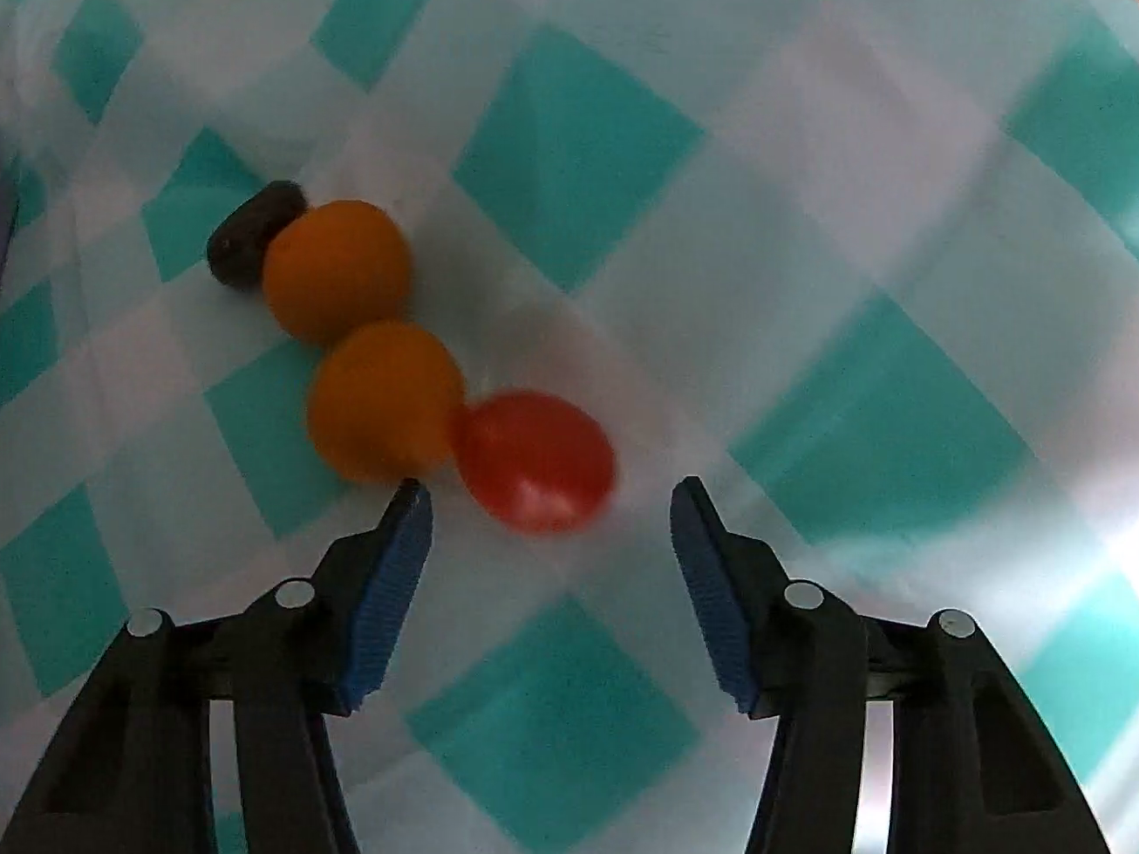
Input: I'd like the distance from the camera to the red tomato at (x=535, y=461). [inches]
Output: 4.4 in
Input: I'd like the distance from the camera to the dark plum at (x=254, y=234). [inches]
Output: 5.4 in
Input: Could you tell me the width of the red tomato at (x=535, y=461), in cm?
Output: 3.7 cm
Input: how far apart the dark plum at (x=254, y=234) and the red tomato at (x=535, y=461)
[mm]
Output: 105 mm
